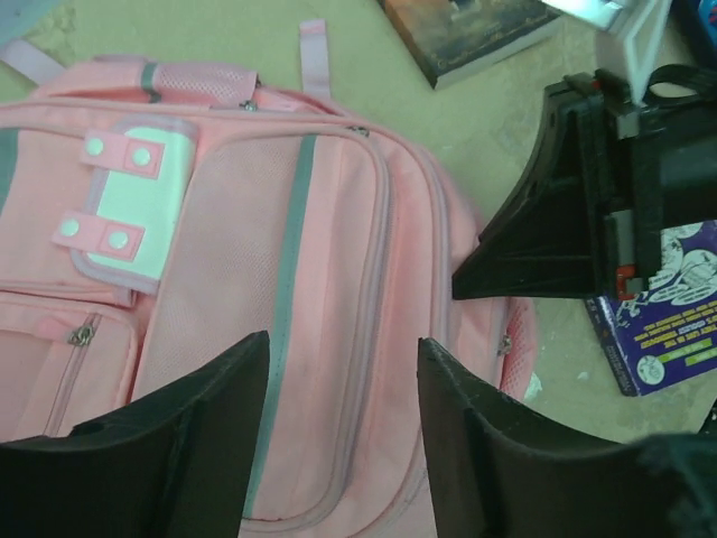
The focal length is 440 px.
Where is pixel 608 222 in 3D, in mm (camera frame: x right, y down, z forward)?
(109, -22, 194)

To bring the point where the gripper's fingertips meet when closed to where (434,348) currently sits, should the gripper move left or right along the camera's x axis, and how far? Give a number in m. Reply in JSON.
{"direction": "right", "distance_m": 0.029}

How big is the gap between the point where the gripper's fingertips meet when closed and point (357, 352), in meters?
0.080

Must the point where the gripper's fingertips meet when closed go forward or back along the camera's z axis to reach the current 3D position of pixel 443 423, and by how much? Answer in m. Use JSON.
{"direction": "back", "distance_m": 0.048}

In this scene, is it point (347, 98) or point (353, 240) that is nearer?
point (353, 240)

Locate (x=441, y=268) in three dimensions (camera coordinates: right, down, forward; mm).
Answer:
(42, -2, 239)

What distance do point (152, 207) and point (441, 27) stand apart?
1.011 feet

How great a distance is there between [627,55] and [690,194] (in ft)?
0.216

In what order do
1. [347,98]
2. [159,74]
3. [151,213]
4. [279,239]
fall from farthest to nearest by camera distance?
[347,98], [159,74], [151,213], [279,239]

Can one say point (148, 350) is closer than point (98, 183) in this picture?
Yes

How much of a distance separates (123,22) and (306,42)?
173 millimetres

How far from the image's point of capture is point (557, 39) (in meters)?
0.440

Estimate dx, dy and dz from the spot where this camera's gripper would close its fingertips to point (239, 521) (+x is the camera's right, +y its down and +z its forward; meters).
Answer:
(-0.026, 0.043, -0.032)

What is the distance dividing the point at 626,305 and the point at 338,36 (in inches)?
14.23

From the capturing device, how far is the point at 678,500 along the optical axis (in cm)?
3.1

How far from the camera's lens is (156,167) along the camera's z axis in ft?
0.953

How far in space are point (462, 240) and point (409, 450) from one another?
0.119 m

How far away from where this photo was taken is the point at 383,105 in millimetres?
411

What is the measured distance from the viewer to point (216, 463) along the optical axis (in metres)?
0.097

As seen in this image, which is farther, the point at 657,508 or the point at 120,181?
the point at 120,181

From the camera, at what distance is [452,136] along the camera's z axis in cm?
40.9

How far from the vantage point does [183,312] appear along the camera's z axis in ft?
0.830

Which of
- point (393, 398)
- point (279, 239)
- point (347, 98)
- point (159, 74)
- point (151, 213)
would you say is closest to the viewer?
point (393, 398)

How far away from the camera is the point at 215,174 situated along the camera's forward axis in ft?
0.916

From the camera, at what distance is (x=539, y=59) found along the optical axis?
17.07 inches

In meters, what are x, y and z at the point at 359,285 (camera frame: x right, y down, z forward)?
(-0.004, 0.007, 0.236)

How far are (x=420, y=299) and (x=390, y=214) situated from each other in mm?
52
